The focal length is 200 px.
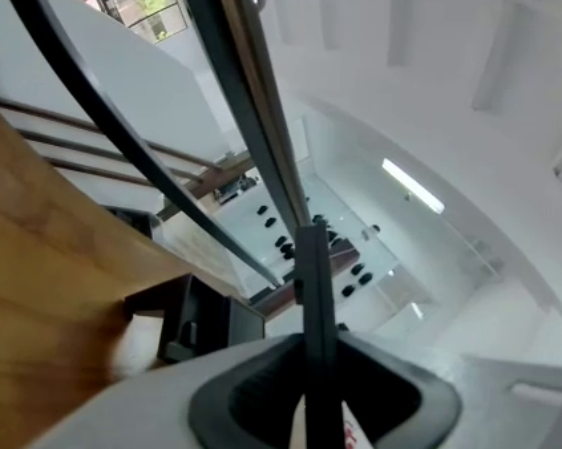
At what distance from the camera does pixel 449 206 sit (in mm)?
1351

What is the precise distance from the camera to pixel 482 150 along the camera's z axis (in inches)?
51.53

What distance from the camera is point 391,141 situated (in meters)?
1.625

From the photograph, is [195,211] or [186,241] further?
[186,241]

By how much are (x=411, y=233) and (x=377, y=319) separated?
197.0cm

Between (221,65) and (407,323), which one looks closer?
(221,65)

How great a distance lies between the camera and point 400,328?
281.3 centimetres

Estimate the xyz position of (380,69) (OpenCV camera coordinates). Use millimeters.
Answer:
(1449, -2457, 2469)

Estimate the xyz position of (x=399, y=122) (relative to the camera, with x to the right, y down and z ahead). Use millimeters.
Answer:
(1165, -1064, 1717)

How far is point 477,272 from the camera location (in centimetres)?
247.5

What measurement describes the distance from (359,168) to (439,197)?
2.745 metres

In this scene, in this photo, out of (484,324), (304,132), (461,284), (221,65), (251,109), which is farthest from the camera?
(304,132)

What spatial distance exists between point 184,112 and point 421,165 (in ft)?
6.718

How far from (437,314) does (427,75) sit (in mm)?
3737

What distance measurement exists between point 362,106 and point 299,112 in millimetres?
1543

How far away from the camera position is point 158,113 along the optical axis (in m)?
1.426

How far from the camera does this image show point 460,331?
5.822ft

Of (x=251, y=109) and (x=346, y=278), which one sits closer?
(x=251, y=109)

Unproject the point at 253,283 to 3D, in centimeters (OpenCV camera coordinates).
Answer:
(-49.9, 102.4, 342.7)

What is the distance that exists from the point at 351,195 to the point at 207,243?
2780 mm

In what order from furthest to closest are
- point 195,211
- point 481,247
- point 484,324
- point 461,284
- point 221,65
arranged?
point 461,284 → point 481,247 → point 484,324 → point 195,211 → point 221,65

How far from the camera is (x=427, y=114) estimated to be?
1.715 metres

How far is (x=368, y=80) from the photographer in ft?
7.647
